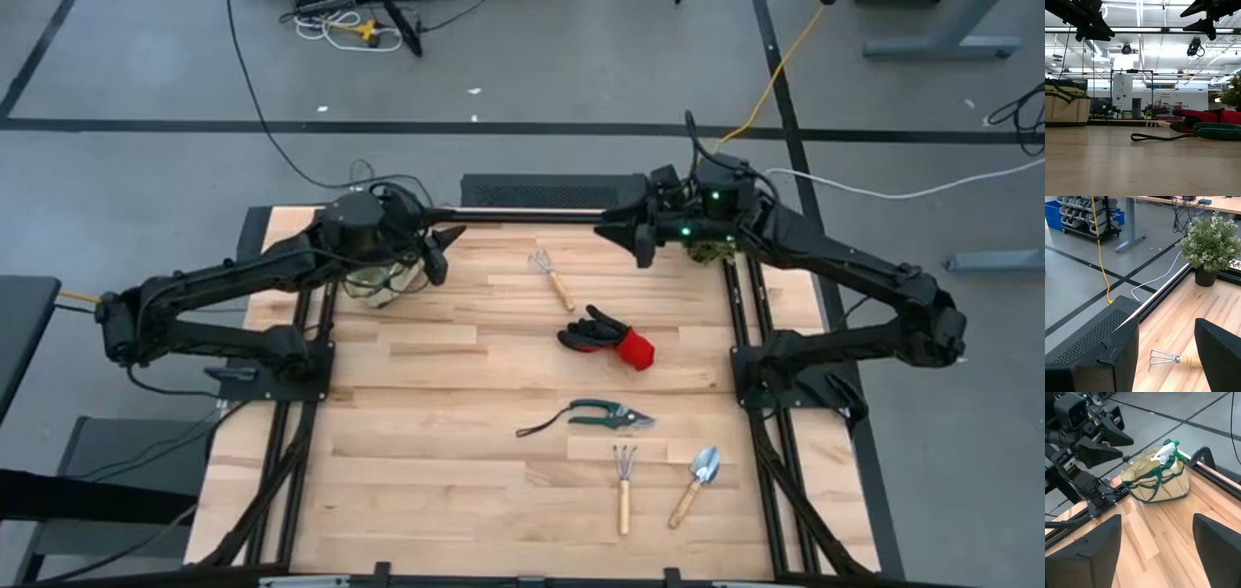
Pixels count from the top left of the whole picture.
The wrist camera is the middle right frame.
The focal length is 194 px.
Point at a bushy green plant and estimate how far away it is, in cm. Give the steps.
Position in the image: (1212, 242)
Edge pixels: (1190, 264), (1234, 222)
Apparent size = √((1234 - 1190)² + (264 - 222)²) = 61 px
Actual size ≈ 16.6 cm
Depth = focal length · actual size / apparent size = 194 · 16.6 / 61 = 52.8 cm
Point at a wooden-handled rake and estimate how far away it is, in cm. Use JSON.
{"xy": [1171, 359], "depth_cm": 40.5}
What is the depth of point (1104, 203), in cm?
277.1
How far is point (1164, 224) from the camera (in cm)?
376.2
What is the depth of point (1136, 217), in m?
4.034
